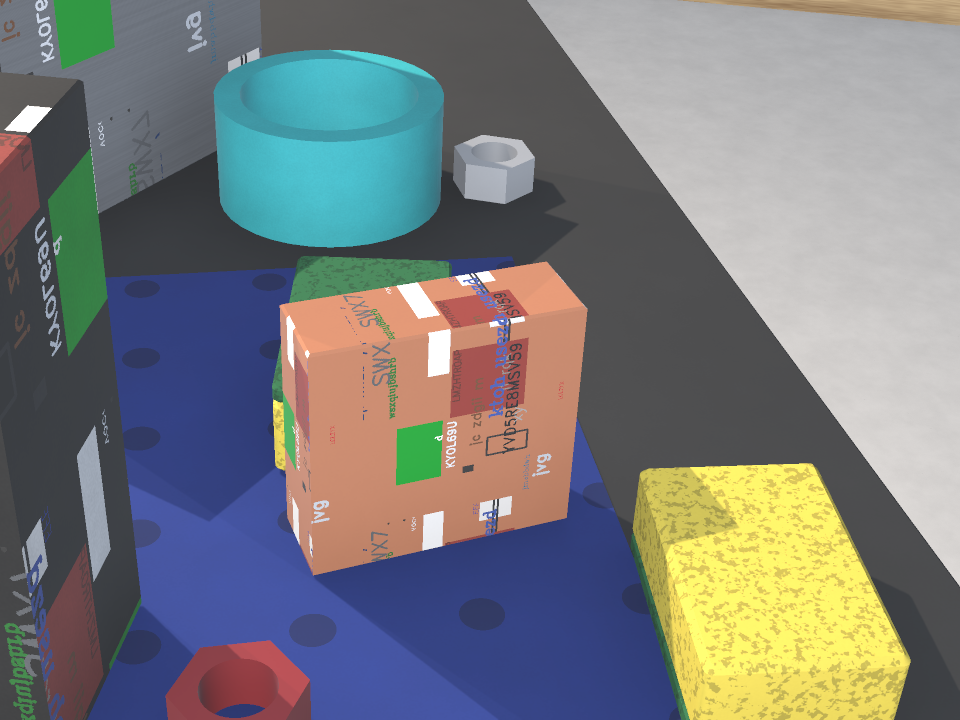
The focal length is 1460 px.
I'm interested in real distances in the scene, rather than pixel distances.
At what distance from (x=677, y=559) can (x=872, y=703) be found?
2.50 inches

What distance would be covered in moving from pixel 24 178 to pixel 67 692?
137 millimetres

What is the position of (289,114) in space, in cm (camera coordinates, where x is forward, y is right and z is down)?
(66.3, -8.6, -11.1)

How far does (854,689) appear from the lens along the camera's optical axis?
1.250 feet

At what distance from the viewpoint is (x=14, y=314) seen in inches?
12.26

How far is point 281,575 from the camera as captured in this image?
0.440 meters

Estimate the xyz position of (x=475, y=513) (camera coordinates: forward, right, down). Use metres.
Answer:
(0.451, -0.001, 0.047)

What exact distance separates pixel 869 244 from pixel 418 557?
191.8 cm

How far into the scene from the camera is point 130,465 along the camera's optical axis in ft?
1.577

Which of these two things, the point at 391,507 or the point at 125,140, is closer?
the point at 391,507

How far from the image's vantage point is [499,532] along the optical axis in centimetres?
45.9

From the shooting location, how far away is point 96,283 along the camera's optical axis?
0.360m

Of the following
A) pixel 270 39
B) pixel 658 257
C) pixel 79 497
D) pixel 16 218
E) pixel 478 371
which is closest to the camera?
pixel 16 218

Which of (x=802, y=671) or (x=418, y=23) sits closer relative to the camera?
(x=802, y=671)

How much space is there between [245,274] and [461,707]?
0.803ft

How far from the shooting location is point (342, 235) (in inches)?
23.92

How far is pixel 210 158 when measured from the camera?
674mm
